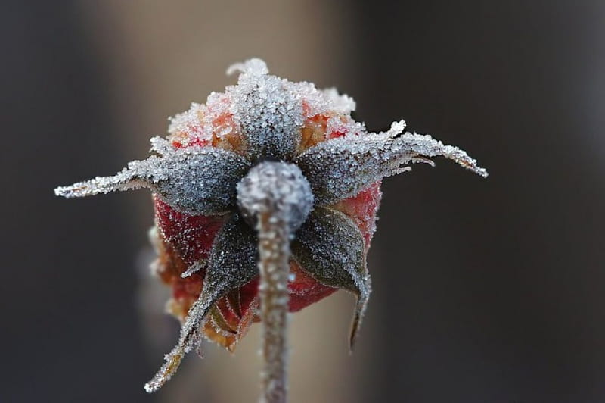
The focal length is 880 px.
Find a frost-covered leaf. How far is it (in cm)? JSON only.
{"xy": [177, 179], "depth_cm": 11.5}
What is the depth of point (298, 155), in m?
0.12
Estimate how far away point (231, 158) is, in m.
0.12
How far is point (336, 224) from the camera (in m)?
0.12
